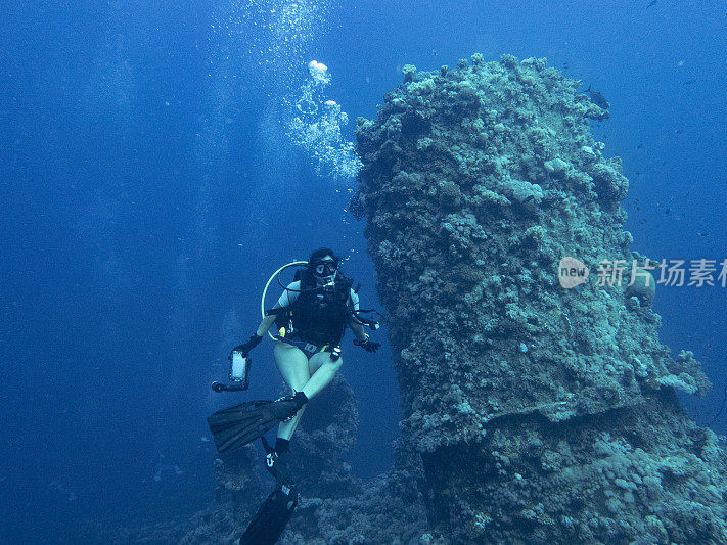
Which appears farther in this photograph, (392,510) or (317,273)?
(392,510)

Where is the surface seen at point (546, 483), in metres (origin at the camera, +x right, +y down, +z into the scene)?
(2.56, 2.93, 4.37)

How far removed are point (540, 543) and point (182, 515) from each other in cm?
2278

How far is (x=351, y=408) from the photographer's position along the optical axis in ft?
41.8

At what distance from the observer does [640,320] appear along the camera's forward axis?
8.22 metres

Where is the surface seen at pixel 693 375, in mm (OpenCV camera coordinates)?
(8623, 2688, 8019)

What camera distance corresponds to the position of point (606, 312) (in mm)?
7078

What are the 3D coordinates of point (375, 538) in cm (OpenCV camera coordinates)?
(27, 554, 669)

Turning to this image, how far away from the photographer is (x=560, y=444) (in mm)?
4749

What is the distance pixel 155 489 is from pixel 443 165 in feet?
111

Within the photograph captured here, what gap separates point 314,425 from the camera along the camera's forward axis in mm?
12153

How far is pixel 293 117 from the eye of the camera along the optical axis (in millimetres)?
69775

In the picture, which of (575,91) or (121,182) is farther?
(121,182)

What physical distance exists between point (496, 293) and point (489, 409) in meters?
2.21

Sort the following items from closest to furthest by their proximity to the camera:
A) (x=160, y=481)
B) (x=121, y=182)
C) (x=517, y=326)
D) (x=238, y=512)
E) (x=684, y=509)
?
1. (x=684, y=509)
2. (x=517, y=326)
3. (x=238, y=512)
4. (x=160, y=481)
5. (x=121, y=182)

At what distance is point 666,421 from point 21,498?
140ft

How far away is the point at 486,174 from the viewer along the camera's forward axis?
25.4ft

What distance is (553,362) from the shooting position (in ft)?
18.3

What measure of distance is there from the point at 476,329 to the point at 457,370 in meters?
0.84

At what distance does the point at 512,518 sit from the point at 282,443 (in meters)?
3.26

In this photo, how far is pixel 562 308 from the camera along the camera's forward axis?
6437 millimetres

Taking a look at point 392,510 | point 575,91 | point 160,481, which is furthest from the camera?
point 160,481

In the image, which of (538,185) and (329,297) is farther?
(538,185)
